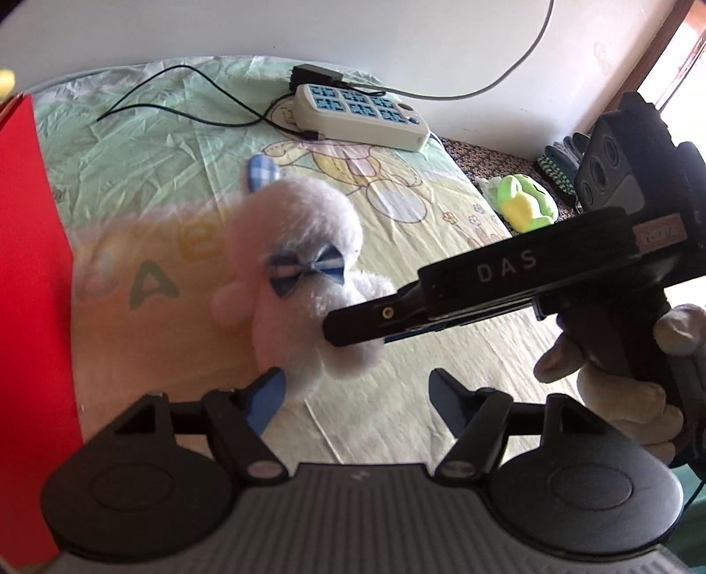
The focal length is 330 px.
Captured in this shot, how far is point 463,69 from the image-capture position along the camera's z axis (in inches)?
23.57

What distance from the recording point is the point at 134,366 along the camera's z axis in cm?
15.3

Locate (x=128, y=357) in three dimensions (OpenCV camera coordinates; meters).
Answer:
(-0.138, 0.037, 0.153)

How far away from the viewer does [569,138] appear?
0.845 metres

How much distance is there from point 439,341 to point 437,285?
0.150m

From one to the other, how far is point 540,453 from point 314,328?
0.109 m

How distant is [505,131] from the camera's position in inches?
32.60

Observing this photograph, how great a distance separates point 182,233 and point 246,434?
0.625 ft

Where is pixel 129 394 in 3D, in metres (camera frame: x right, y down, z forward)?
(-0.131, 0.056, 0.143)

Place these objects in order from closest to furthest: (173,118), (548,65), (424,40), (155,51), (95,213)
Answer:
(95,213) < (173,118) < (155,51) < (424,40) < (548,65)

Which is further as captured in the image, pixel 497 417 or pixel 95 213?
pixel 95 213

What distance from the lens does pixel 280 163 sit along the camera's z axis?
0.293 metres

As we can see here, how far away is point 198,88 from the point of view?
329 mm

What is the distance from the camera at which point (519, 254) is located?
3.52 inches

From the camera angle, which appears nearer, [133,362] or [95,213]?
[133,362]

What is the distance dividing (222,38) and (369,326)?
21.30 inches

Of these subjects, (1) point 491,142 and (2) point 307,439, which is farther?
(1) point 491,142

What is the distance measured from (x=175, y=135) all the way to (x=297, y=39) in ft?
1.083

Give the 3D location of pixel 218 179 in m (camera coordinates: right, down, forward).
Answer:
(-0.126, -0.099, 0.254)

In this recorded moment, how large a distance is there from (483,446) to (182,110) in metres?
0.416

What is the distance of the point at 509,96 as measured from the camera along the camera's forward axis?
71.0 cm

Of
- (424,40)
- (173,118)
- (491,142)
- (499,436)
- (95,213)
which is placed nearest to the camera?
(499,436)

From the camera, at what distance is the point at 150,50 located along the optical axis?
0.325 m
